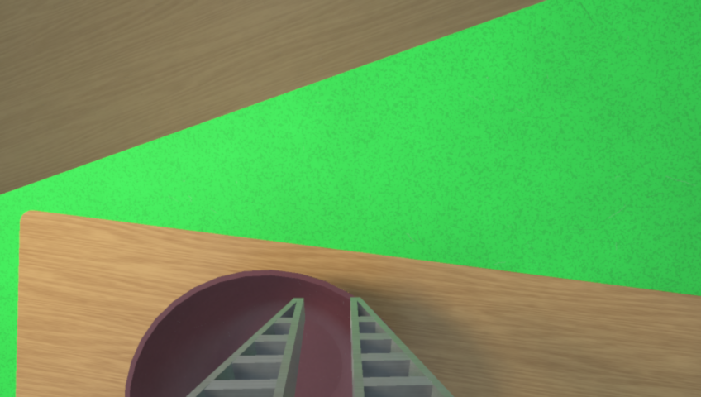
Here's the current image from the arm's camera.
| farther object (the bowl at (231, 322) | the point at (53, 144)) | The point at (53, 144). |
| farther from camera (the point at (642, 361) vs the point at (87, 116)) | The point at (87, 116). |
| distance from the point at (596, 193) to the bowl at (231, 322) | 26.9cm. |
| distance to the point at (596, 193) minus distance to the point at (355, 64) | -76.8cm. |
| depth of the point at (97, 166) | 21.2cm. |
